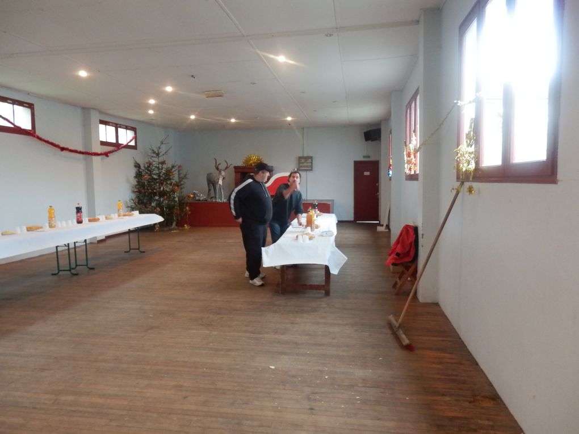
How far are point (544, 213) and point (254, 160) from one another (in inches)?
427

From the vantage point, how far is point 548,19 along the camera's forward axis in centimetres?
190

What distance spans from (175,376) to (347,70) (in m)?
4.99

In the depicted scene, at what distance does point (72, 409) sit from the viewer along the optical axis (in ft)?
7.66

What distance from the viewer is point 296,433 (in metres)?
2.10

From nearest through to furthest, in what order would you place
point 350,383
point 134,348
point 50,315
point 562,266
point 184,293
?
point 562,266, point 350,383, point 134,348, point 50,315, point 184,293

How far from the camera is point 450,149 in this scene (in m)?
3.70

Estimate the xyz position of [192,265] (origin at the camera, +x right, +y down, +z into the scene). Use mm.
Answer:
(-1619, 812, 6254)

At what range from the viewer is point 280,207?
5.59 m

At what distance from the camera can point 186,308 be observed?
417 cm

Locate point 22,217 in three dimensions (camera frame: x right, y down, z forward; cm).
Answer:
(-502, 0, 708)

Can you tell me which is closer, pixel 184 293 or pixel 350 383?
pixel 350 383

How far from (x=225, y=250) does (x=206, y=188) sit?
241 inches

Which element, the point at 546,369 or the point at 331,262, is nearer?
the point at 546,369

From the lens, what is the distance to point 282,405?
7.75ft

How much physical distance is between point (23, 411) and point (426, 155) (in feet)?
13.4

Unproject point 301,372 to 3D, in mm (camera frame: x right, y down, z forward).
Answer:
(89, 1139, 2754)

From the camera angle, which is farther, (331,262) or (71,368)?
(331,262)

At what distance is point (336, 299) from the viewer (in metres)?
4.41

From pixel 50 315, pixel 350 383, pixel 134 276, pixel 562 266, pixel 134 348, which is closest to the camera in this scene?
pixel 562 266

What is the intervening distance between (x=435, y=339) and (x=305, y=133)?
9972 mm

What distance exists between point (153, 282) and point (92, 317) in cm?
137

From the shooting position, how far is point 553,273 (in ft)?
5.71
